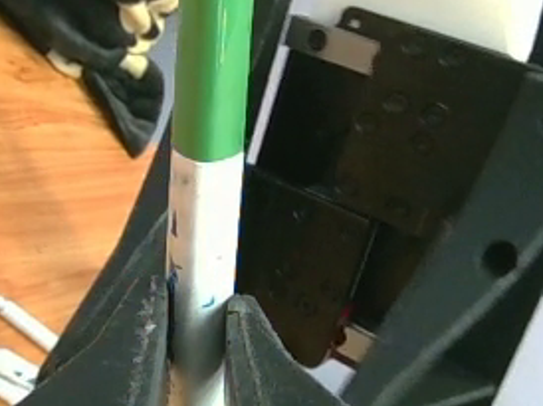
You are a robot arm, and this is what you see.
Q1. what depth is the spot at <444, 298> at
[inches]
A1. The depth is 6.6 in.

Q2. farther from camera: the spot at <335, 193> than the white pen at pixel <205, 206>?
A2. Yep.

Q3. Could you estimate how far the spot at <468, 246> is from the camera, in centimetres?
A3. 17.1 cm, roughly.

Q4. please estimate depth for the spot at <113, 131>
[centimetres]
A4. I'd estimate 66.9 cm.

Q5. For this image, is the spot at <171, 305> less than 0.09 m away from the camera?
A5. Nope.

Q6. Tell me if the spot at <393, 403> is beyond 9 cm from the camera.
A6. Yep.

